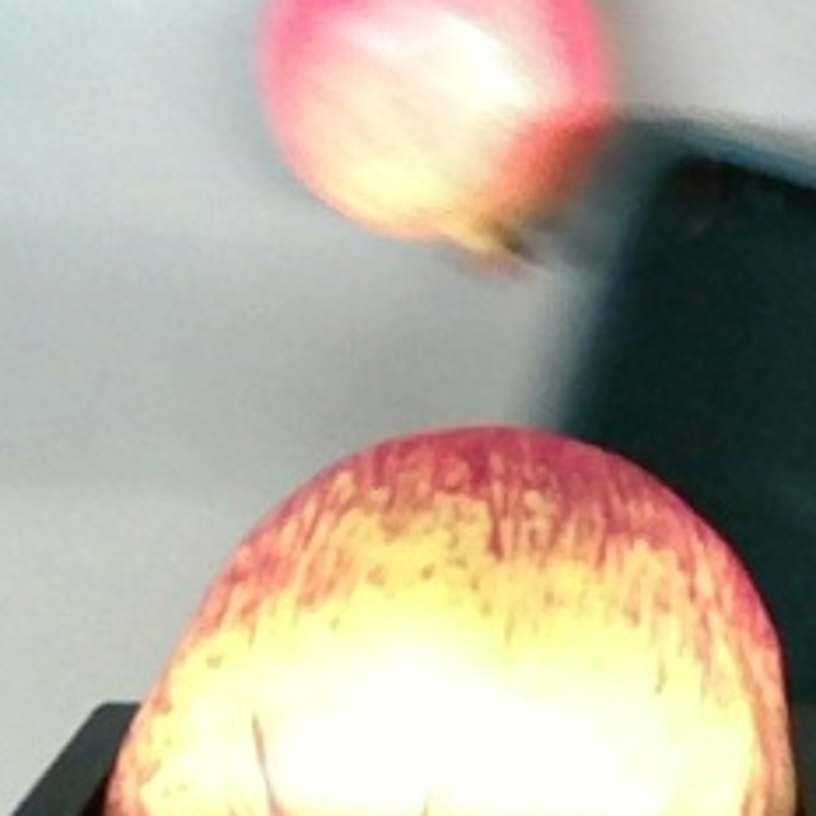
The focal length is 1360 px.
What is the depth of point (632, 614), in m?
0.124
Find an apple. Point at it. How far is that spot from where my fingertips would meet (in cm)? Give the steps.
Where the fingertips would meet: at (461, 805), depth ≈ 16.4 cm
Apple: at (453, 786), depth ≈ 11.2 cm
Ahead = object depth − fingertip depth = 11.2 − 16.4 = -5.2 cm
Right of the fingertips ≈ 0.3 cm
Down from the fingertips ≈ -2.1 cm
Distance = √(ahead² + right² + down²) = √((-5.2)² + 0.3² + (-2.1)²) = 5.6 cm
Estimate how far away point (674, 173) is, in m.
0.355
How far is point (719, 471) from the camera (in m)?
0.374
